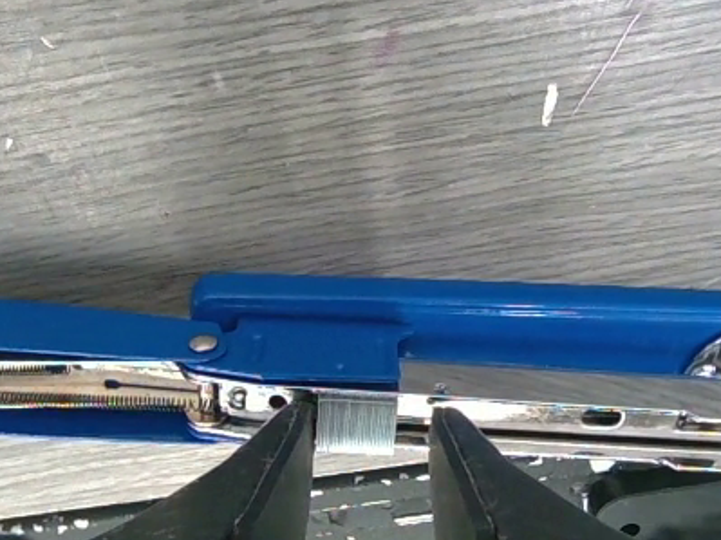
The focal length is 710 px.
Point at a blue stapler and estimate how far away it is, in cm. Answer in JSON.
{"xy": [676, 378], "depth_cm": 16.3}
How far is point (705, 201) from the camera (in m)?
0.158
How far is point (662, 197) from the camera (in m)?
0.157
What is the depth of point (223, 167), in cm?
15.0
